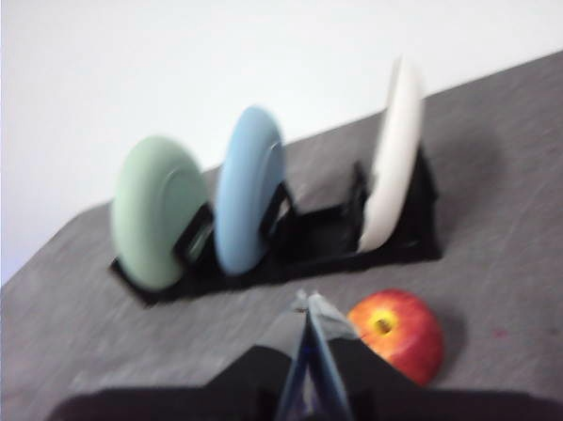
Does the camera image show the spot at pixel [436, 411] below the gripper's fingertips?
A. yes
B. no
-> A
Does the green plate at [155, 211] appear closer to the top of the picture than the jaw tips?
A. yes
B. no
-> A
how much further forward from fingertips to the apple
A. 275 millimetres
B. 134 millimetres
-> B
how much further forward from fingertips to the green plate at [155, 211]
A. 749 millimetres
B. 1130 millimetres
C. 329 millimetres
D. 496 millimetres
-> C
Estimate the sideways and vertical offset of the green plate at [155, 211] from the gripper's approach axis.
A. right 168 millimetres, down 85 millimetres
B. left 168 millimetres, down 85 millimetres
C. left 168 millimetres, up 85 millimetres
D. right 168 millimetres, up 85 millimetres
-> B
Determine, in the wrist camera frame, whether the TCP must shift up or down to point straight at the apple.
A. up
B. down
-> B
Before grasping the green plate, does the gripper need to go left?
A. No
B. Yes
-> B
